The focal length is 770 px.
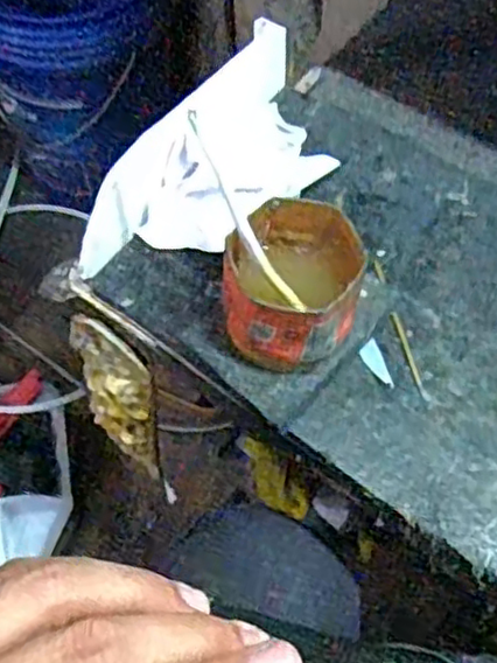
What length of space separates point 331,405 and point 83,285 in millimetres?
200

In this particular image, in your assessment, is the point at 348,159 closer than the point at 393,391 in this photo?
No

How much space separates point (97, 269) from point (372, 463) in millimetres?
231

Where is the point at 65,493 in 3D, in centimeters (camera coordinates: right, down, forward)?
(-23.3, 20.6, 98.3)

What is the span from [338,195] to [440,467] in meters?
0.208

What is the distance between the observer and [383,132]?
59.5 centimetres

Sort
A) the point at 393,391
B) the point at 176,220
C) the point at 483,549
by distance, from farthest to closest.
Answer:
the point at 176,220
the point at 393,391
the point at 483,549

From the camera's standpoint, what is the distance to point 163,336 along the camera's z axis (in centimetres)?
50.8

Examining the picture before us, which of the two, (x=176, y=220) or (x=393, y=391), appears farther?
(x=176, y=220)

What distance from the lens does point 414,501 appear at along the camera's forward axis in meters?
0.453

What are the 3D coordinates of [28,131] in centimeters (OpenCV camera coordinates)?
(-33.9, -30.8, 117.1)

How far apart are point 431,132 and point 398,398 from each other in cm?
23.6

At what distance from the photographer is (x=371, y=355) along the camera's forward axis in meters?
0.494

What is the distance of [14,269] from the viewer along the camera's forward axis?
124.1 centimetres

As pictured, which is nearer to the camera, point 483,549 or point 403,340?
point 483,549

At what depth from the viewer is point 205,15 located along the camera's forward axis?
3.804 ft

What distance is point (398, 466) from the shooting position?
1.521ft

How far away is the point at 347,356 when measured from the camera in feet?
1.595

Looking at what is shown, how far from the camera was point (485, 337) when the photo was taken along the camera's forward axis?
0.510 metres

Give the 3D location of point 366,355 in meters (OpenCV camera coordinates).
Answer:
(0.076, 0.015, 0.493)

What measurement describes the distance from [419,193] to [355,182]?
0.159 feet

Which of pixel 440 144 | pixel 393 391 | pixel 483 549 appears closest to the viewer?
pixel 483 549

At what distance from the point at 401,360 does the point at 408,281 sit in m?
0.063
